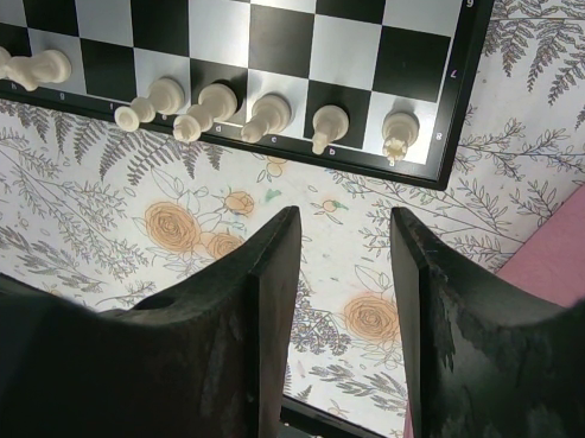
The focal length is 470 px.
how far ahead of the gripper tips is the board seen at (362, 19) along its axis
10.5 centimetres
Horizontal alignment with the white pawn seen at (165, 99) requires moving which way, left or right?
Left
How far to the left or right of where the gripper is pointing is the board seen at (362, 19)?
Right: 0.9 centimetres
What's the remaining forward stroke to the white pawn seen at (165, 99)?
9.6 centimetres
